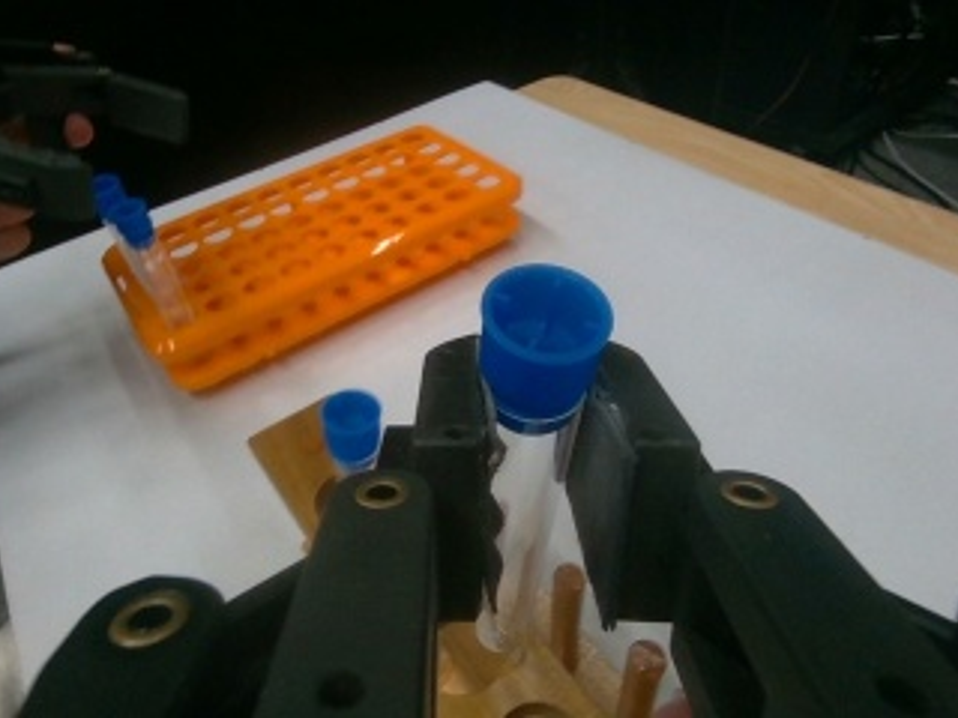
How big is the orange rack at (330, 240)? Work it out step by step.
Physical size ≈ 23.9 cm
Edge pixels: (136, 327), (508, 170)
Size in pixels = √((508 − 136)² + (327 − 170)²) = 404 px
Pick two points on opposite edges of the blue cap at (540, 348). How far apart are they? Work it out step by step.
Physical size ≈ 1.3 cm
Edge pixels: (480, 345), (599, 352)
Size in pixels = √((599 − 480)² + (352 − 345)²) = 119 px
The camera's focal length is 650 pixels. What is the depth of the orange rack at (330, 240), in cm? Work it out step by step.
Distance from the camera = focal length × physical size / size in pixels = 650 × 23.9 / 404 = 38.5 cm
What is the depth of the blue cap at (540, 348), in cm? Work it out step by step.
Distance from the camera = focal length × physical size / size in pixels = 650 × 1.3 / 119 = 7.1 cm
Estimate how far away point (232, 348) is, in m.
0.36
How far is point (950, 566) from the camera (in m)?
0.25
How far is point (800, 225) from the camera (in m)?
0.43
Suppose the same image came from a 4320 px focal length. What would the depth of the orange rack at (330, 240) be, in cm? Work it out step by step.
Distance from the camera = focal length × physical size / size in pixels = 4320 × 23.9 / 404 = 255.6 cm
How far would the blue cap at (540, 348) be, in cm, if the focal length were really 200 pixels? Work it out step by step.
Distance from the camera = focal length × physical size / size in pixels = 200 × 1.3 / 119 = 2.2 cm
